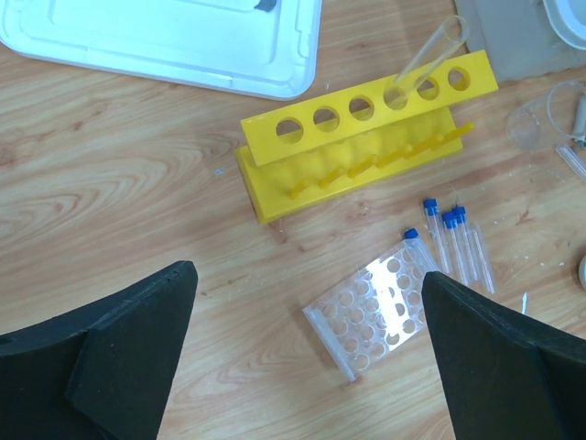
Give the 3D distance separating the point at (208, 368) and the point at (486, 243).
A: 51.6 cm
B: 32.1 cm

B

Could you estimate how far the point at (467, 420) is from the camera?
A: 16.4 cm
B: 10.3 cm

B

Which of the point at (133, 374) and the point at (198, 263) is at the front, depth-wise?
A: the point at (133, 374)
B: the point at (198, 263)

A

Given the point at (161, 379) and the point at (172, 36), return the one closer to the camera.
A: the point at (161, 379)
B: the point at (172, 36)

A

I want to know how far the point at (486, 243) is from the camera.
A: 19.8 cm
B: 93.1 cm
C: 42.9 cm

C

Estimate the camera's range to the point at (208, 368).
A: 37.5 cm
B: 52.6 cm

A

